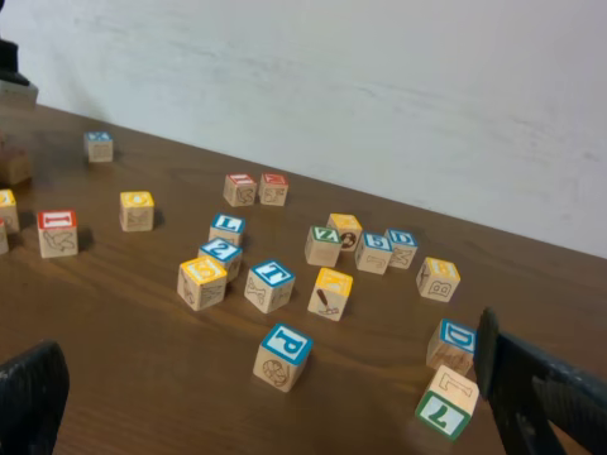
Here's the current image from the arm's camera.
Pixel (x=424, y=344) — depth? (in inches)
Roughly 14.8 in.

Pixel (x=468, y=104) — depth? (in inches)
Roughly 21.8 in.

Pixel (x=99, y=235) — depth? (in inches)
Roughly 15.3 in.

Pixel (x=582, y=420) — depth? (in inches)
Roughly 2.8 in.

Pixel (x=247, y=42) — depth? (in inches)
Roughly 21.8 in.

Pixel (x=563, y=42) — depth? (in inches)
Roughly 20.1 in.

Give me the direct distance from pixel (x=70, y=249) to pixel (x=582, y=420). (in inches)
Roughly 14.9 in.

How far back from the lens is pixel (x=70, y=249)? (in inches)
Roughly 13.8 in.

